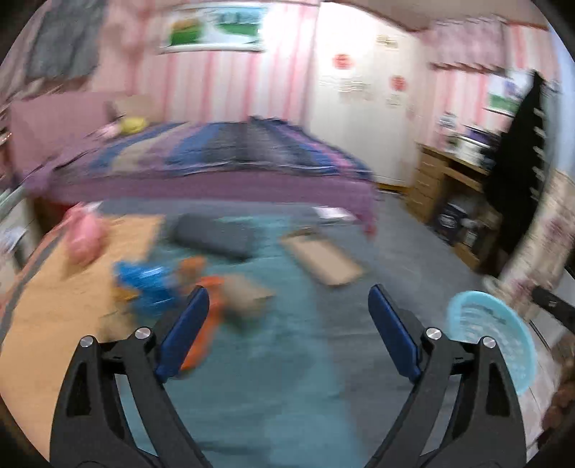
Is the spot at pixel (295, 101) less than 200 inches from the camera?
yes
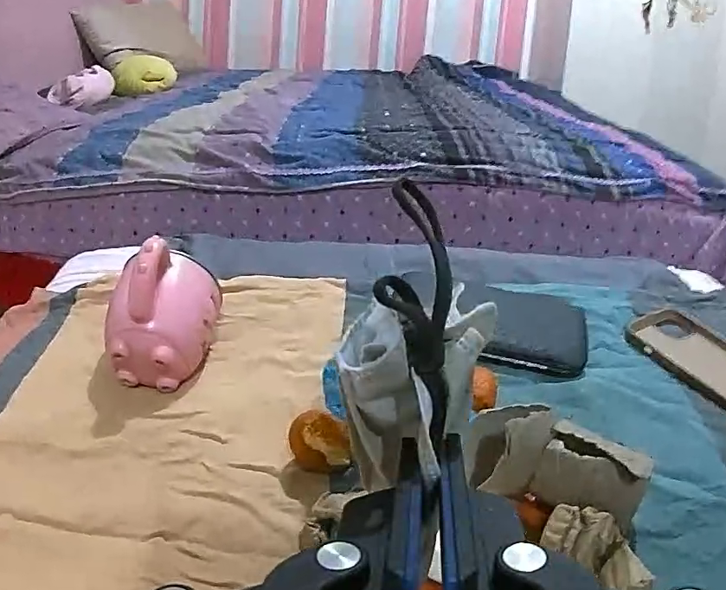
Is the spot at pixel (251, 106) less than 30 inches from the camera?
no
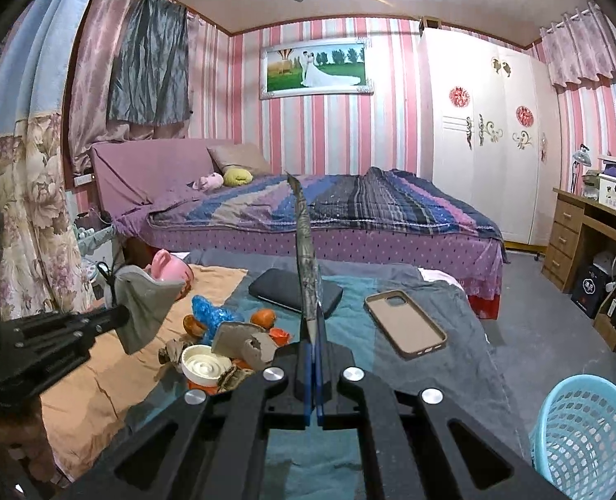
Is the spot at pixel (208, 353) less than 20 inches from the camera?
yes
